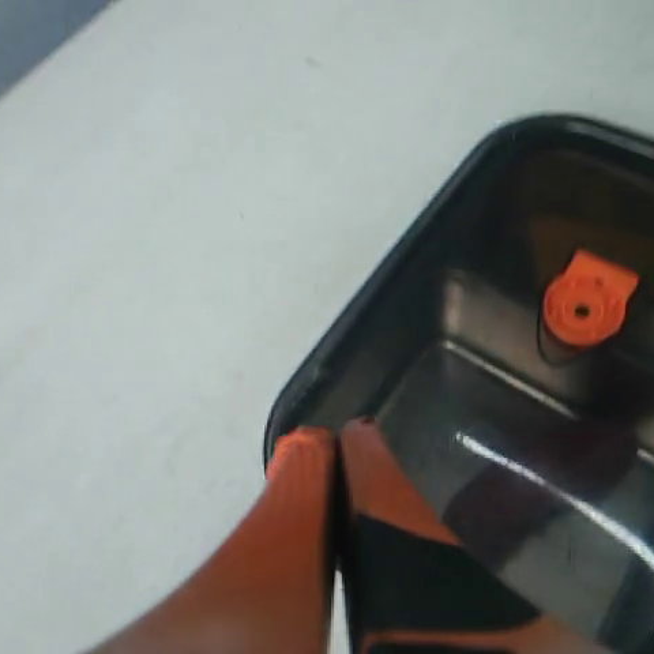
Query: Determine whether the orange seal is wider than 0.02 m. True or false?
Result: True
